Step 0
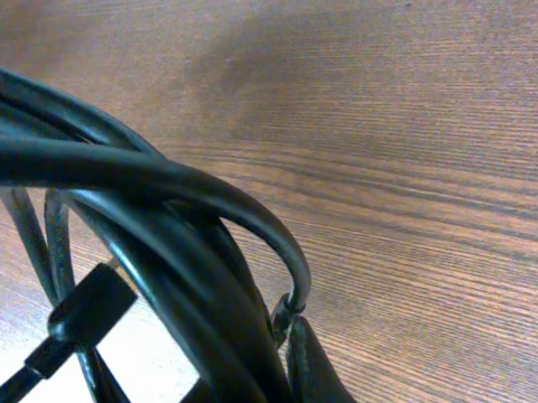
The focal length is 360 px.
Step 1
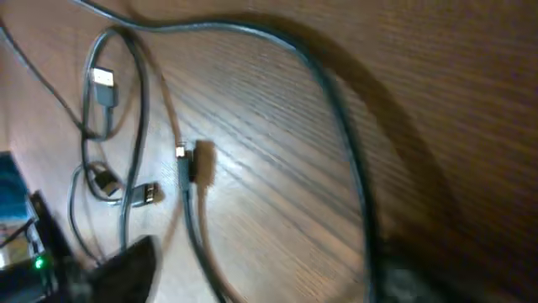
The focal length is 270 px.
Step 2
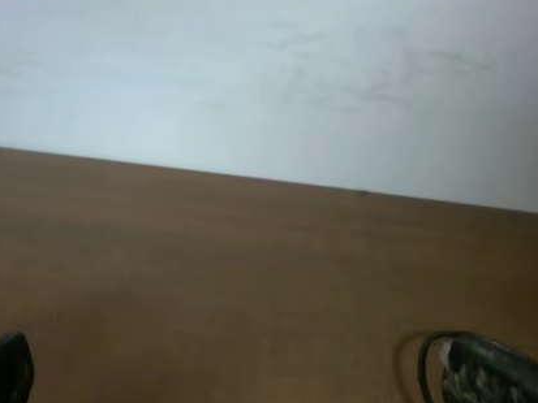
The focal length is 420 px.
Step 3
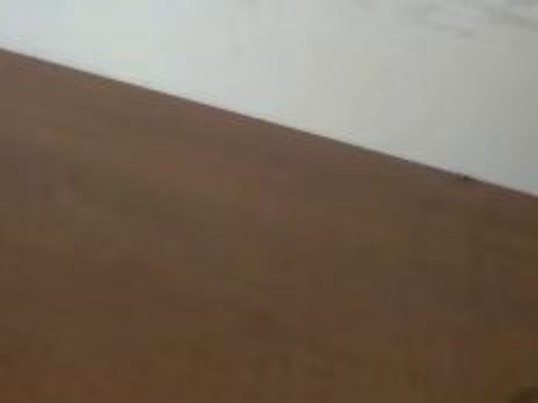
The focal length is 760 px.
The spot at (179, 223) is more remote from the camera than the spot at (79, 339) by 10.8 cm.
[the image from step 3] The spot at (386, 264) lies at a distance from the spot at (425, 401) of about 11.7 cm.
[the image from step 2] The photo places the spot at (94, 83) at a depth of 54.6 cm.
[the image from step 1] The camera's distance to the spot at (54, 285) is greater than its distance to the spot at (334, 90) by 31.1 cm.
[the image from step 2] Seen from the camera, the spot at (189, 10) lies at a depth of 49.4 cm.
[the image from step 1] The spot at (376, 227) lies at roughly 9.4 cm from the camera.
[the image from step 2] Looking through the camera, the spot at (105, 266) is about 41.3 cm away.
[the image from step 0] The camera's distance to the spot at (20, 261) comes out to 32.2 cm.
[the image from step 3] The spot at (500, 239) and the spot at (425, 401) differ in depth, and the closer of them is the spot at (425, 401).
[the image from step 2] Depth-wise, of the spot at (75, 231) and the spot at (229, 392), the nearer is the spot at (229, 392).
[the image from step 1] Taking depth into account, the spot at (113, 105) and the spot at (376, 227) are 22.1 cm apart.
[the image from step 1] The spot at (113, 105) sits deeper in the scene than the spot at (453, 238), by 14.6 cm.
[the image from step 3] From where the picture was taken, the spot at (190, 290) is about 41.0 cm away.
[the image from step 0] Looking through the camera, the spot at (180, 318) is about 6.4 cm away.
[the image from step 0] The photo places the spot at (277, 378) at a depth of 6.3 cm.
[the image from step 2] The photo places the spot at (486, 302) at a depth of 42.7 cm.
